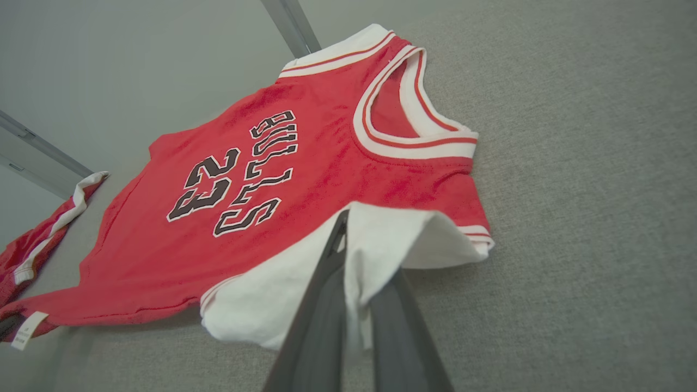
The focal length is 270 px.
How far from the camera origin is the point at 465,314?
0.137m

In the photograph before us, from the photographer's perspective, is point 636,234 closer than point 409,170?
Yes

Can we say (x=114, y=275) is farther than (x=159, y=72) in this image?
No

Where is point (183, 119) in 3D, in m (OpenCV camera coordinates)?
(-0.483, -0.224, 0.777)

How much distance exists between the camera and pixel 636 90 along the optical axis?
165 mm

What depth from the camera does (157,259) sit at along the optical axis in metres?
0.245

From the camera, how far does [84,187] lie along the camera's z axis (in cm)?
46.3

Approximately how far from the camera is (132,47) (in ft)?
2.012

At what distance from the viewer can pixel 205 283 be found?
20.0 centimetres

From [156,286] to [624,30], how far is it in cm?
44.0

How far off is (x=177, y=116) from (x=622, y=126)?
921mm

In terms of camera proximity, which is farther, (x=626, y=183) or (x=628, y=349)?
(x=626, y=183)

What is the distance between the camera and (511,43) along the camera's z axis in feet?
0.782

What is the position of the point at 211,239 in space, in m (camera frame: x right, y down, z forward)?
(-0.118, 0.038, 0.231)

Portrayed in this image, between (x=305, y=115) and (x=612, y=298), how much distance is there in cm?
26.7

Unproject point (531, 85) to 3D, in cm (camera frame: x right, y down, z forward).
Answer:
(14.1, -8.4, 19.9)

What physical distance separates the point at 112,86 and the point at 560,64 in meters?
0.948

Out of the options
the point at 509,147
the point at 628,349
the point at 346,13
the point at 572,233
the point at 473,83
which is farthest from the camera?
the point at 346,13

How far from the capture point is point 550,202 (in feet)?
0.486

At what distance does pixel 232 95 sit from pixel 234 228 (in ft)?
2.050

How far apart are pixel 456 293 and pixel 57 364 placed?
39.1 centimetres

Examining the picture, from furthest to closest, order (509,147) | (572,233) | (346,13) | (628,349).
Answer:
(346,13), (509,147), (572,233), (628,349)

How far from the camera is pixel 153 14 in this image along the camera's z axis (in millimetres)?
565
